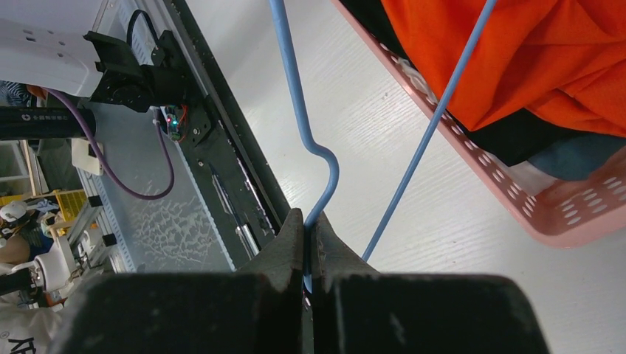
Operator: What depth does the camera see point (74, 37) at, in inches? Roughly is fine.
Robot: ~15 inches.
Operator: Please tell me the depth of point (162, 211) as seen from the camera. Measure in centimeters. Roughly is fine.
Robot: ~63 centimeters.
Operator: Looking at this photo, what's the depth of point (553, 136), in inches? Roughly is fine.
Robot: ~9 inches.
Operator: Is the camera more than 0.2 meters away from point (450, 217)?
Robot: Yes.
